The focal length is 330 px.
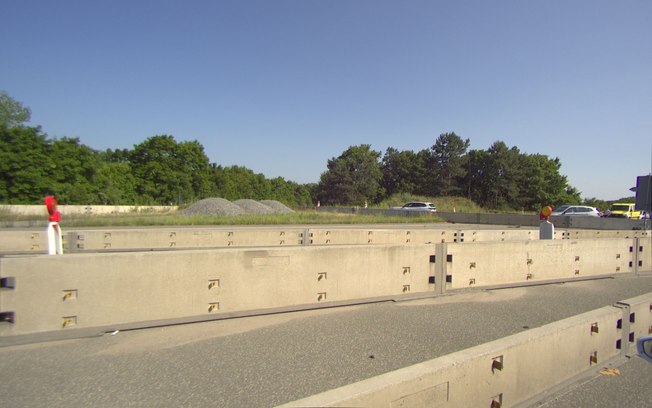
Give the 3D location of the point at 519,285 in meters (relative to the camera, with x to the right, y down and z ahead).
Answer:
(3.68, 1.46, 6.45)

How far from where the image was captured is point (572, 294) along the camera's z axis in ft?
19.1

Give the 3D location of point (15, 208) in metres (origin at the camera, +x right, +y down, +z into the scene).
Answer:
(-19.14, 0.14, 20.41)

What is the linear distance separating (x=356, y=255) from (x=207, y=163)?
55.0 m

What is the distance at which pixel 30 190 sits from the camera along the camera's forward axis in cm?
3271

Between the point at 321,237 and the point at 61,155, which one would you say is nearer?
the point at 321,237

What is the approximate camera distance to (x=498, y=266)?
634cm

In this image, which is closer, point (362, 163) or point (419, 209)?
point (419, 209)

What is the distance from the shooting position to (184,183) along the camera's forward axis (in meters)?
51.4

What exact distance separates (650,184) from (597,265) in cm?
1807

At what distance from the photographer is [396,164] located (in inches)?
2364

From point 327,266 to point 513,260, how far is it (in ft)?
13.1

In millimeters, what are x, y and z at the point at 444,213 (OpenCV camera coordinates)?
(9924, 606, 28663)

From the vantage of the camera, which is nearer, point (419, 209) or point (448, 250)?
point (448, 250)

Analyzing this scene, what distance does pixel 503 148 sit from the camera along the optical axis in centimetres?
4852

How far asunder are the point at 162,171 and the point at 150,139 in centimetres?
546

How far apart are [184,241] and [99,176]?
4051 centimetres

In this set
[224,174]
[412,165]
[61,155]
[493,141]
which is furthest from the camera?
[224,174]

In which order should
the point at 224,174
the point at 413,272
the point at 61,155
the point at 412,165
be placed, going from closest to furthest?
the point at 413,272 → the point at 61,155 → the point at 412,165 → the point at 224,174

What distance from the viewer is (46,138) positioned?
3381 centimetres

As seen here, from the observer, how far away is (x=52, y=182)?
3433 cm

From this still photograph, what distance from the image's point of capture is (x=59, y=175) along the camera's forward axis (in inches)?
1423

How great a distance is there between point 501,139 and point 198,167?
47.0m
